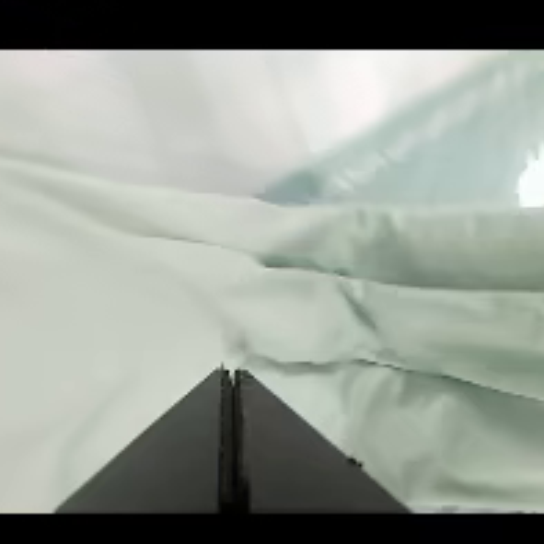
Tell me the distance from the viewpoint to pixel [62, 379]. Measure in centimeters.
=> 26.7 centimeters
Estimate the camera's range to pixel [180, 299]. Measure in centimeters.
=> 30.0 centimeters
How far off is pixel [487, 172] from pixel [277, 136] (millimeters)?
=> 184 millimeters
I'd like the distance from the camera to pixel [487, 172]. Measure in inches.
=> 17.5 inches
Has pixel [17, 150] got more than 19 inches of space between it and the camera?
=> No
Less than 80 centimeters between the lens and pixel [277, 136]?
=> Yes
